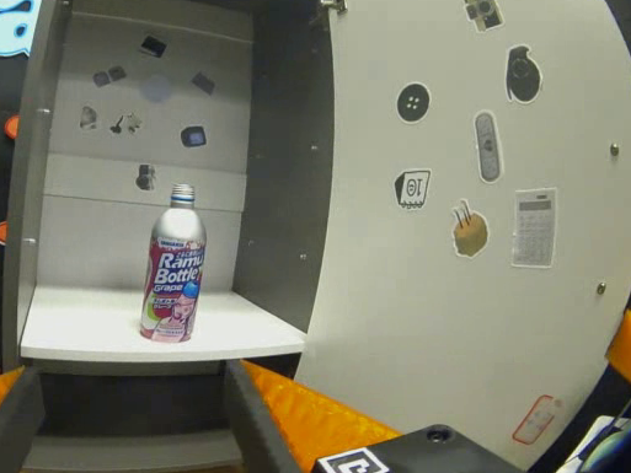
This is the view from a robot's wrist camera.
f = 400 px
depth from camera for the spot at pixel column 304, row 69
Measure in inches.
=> 21.1 in.
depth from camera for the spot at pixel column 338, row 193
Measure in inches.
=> 18.4 in.
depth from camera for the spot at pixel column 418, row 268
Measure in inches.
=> 14.4 in.
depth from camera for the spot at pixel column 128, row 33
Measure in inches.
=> 21.3 in.
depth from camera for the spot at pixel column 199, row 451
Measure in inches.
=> 18.5 in.
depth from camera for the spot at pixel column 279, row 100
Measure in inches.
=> 23.5 in.
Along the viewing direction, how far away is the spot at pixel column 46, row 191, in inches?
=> 19.7 in.
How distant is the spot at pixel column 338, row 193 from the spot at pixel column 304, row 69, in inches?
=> 8.9 in.
